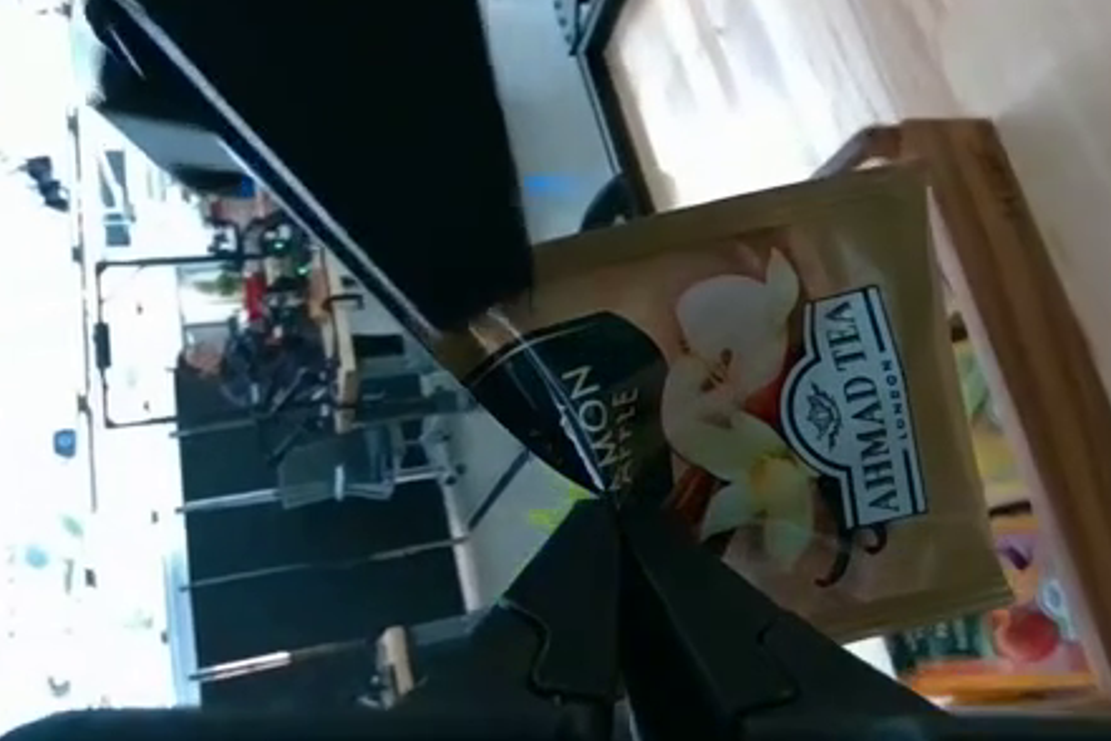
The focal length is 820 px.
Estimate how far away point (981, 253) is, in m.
0.327
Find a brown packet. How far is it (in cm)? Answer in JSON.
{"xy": [731, 323], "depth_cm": 10.7}
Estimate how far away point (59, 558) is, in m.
3.770
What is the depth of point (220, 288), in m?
4.279
